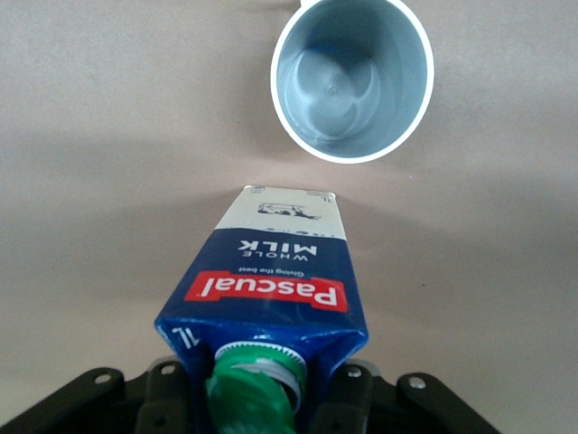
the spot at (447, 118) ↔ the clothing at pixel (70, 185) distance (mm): not in this picture
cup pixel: (352, 79)
